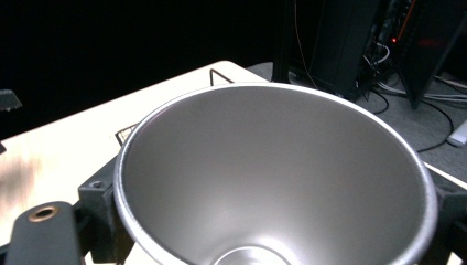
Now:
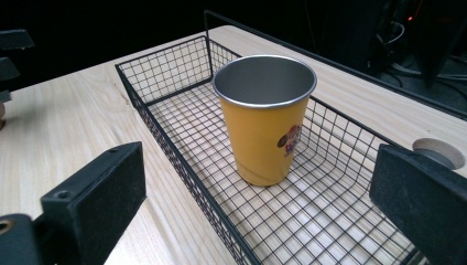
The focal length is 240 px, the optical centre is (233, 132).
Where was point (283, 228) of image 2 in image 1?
out of view
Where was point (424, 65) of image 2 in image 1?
[409, 86]
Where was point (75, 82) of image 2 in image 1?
[65, 132]
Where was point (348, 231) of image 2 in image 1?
out of view
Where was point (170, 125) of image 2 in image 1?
hidden
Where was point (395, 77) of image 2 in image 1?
[382, 96]
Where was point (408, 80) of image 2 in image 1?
[393, 98]
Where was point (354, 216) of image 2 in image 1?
out of view
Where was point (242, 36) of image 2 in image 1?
[242, 76]
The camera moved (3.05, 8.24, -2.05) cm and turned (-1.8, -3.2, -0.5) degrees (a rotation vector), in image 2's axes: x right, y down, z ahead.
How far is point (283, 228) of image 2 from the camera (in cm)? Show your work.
Same point in image 1: out of view, so can't triangulate
Depth by eye ≈ 22.2 cm
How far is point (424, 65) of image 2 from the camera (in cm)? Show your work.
Same point in image 1: (409, 86)
Lens distortion: small
Without the rotation = (409, 86) rotated by (1.8, 3.2, 0.5) degrees = (432, 78)
Shift in y = 78 - 65 = 13 px
Pixels from centre = 78 - 132 = -54 px
Depth = (focal length · move down - pixels from centre · move ahead) / shift = (240 · 8.24 - (-54) · (-2.05)) / 13 = (1977.6 - 110.7) / 13 = 1866.9 / 13 = 143.6 cm
